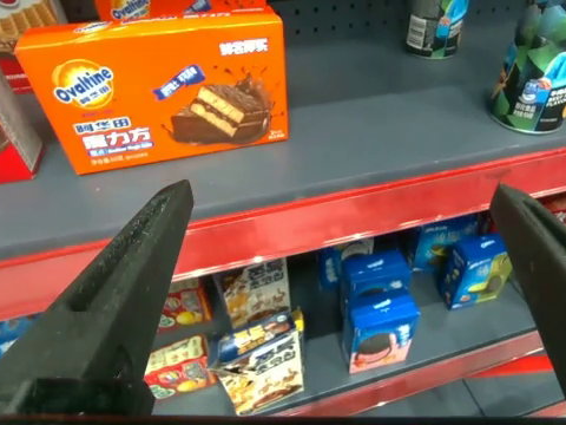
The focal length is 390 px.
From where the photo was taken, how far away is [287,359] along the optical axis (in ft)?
1.682

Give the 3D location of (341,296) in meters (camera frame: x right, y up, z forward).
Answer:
(0.097, -0.139, 0.630)

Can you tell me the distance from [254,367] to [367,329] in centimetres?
16.1

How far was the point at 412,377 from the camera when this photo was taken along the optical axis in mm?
607

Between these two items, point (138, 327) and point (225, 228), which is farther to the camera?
point (225, 228)

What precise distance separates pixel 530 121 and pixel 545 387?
882mm

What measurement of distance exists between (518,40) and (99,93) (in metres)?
0.333

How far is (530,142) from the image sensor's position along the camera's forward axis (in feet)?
1.088

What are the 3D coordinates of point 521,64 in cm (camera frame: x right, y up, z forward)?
(20.2, 12.5, 31.3)

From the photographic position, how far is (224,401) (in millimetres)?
568

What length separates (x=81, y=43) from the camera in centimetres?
25.3

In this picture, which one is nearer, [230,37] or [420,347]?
[230,37]

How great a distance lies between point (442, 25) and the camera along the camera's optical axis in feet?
1.426

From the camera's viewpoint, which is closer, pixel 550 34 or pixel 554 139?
pixel 550 34

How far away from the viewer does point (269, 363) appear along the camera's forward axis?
49.5cm

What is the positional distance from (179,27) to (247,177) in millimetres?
112

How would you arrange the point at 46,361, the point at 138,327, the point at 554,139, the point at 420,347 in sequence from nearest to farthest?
1. the point at 46,361
2. the point at 138,327
3. the point at 554,139
4. the point at 420,347

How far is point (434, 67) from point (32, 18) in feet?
1.388

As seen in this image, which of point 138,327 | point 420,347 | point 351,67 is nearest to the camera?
point 138,327

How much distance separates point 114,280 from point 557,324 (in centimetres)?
10.3

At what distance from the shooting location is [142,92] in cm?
28.2

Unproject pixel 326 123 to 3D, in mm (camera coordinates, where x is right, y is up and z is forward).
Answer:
(41, 83, 362)

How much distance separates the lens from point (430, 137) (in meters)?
0.340
